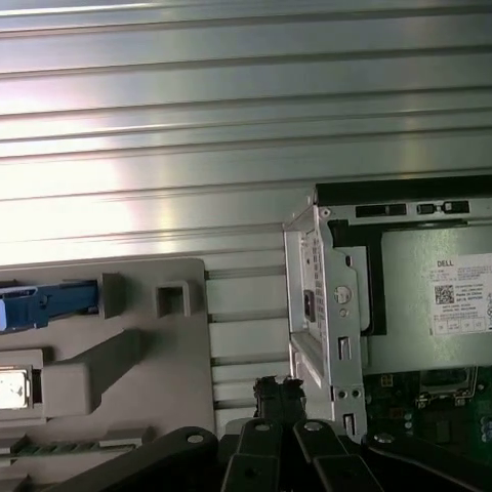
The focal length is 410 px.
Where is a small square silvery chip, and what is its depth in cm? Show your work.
Location: (8, 384)
Edge pixels: (8, 369), (8, 408)
Apparent size = 408 - 369 = 39 px
Real size ≈ 3.3 cm
Distance from the camera = focal length * real size / apparent size = 410 * 3.3 / 39 = 34.7 cm
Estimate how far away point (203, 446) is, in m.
0.103
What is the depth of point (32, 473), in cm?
35.5
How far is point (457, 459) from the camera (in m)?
0.097
